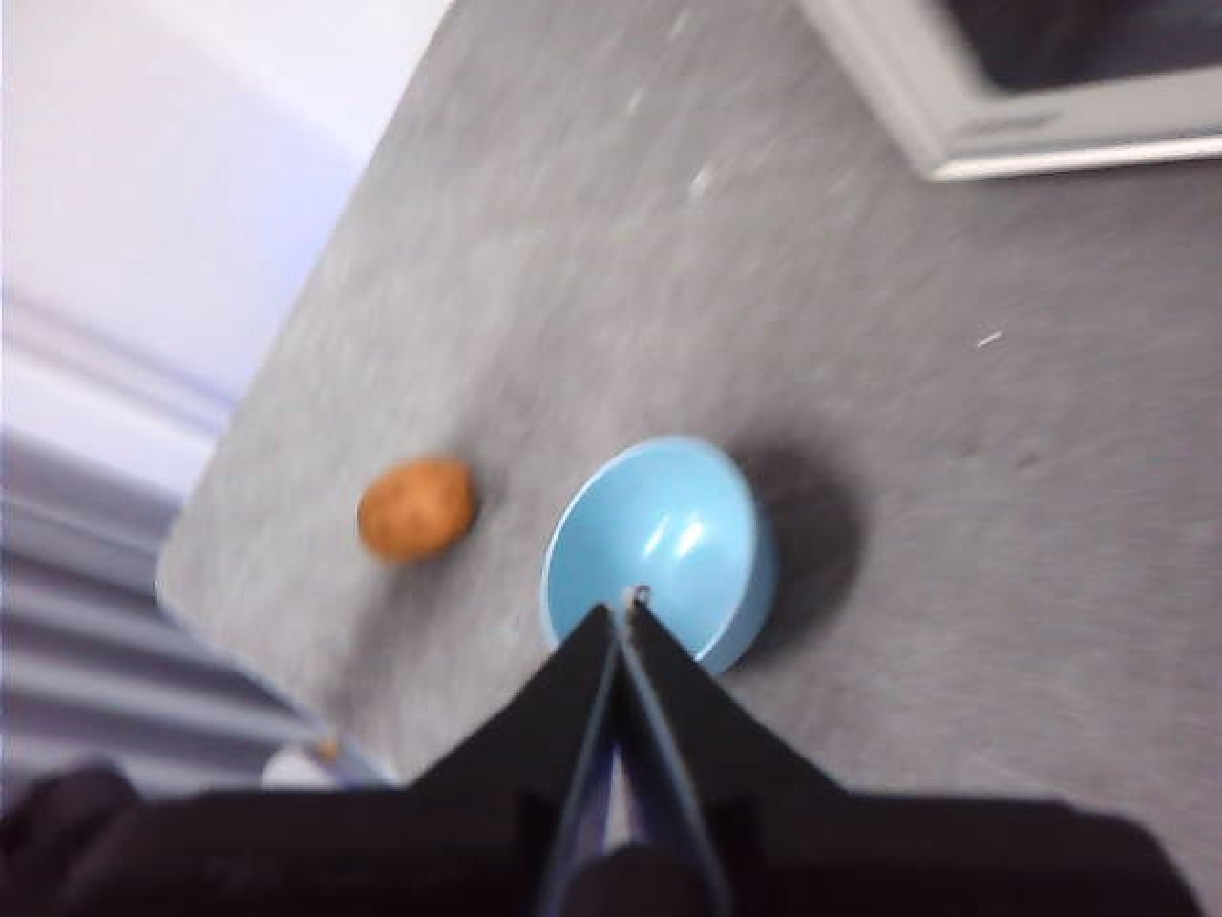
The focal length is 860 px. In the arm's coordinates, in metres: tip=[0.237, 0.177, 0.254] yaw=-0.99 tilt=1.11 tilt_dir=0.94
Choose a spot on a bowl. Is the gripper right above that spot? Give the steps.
Bowl: pixel (669, 520)
Where the gripper would land: (1034, 872)
Offset right in the image ≈ -0.127 m
Offset up in the image ≈ 0.172 m
Image right, in the arm's axes = (cos(yaw), sin(yaw)) = (cos(-0.99), sin(-0.99)) = (0.549, -0.836)
Image up, in the arm's axes = (-sin(yaw), cos(yaw)) = (0.836, 0.549)
Move = offset right × image right + offset up × image up = -0.127 × (0.549, -0.836) + 0.172 × (0.836, 0.549) = (0.074, 0.201) m
New position = tip + move = (0.237, 0.177) + (0.074, 0.201) = (0.311, 0.378) m
Length of the move = √(0.074² + 0.201²) = 0.214 m
Lined up (within 0.02 m)? 0.214 ≥ 0.02, so no
